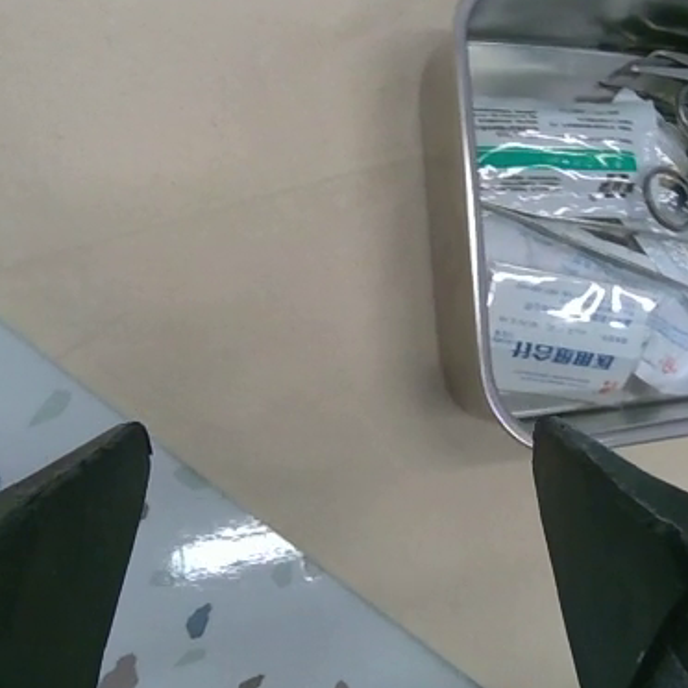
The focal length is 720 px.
In the gripper's forward direction, the gap from the tips to the tray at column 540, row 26 measures 7 inches.
For the fingers to line up with the tray, the hand should shift 3 inches right.
